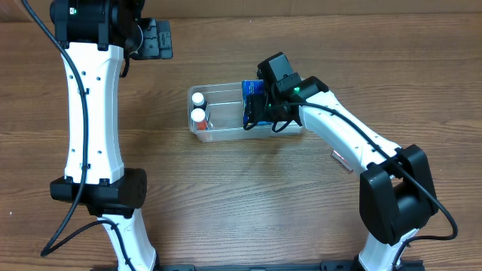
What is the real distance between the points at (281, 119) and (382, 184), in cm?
37.0
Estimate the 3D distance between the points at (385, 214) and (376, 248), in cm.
15.8
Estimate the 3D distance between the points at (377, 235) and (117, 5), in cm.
47.4
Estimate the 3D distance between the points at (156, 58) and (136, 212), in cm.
26.9
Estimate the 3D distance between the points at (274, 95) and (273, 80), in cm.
5.4
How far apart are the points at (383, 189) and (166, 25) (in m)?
0.451
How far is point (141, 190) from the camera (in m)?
0.535
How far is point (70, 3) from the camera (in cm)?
41.0
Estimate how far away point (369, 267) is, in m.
0.654
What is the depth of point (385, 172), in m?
0.453
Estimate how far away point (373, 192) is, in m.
0.448
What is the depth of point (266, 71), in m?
0.685
